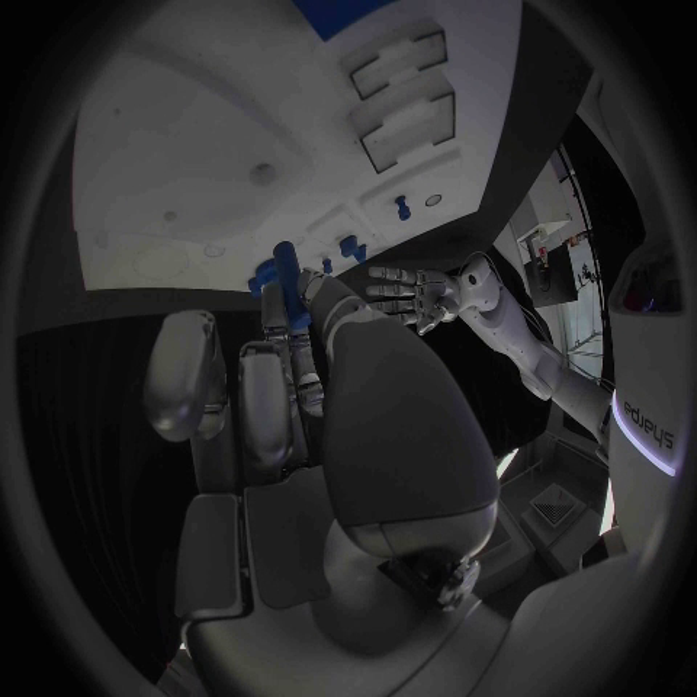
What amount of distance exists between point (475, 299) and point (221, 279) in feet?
1.486

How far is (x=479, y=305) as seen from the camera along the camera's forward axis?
350mm

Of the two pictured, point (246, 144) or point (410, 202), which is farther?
point (410, 202)

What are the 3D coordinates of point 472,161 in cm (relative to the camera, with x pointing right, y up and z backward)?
(13.8, 16.0, -14.5)

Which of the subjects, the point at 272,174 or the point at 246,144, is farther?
the point at 272,174

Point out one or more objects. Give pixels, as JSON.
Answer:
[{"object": "small blue peg", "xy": [289, 278]}]

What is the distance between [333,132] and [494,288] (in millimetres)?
390

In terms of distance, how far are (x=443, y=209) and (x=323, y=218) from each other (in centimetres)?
17.3

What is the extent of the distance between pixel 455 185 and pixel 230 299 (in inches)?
14.74

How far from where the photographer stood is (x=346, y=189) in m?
0.167

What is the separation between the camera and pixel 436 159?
14.1 cm

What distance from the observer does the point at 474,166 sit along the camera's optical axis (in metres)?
0.151

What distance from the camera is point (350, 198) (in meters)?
0.180

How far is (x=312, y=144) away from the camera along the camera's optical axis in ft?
0.364

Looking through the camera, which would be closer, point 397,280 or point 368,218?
point 368,218

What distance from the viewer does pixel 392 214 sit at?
22.2 centimetres

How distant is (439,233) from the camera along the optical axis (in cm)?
32.0

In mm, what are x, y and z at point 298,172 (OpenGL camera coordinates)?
(-33, 102, -118)
